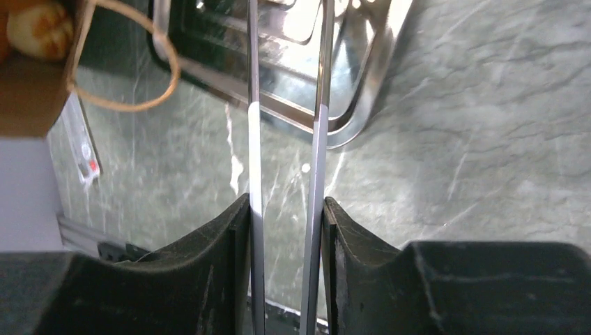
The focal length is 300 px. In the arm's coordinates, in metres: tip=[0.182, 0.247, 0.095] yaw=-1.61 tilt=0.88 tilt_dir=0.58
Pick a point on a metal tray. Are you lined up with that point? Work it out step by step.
Metal tray: at (203, 24)
Where the gripper would land, going straight down: (362, 173)
Offset right in the picture ≈ -0.157 m
Offset up in the picture ≈ 0.123 m
Picture right, in the arm's axes = (cos(yaw), sin(yaw)) = (cos(-1.61), sin(-1.61)) = (-0.039, -0.999)
Picture up, in the arm's axes = (-sin(yaw), cos(yaw)) = (0.999, -0.039)
Move = offset right × picture right + offset up × picture up = -0.157 × (-0.039, -0.999) + 0.123 × (0.999, -0.039) = (0.129, 0.152) m
Goal = tip + move = (0.182, 0.247) + (0.129, 0.152) = (0.311, 0.399) m
Length of the move = √(0.129² + 0.152²) = 0.199 m
Lined up (within 0.02 m)? 0.199 ≥ 0.02, so no
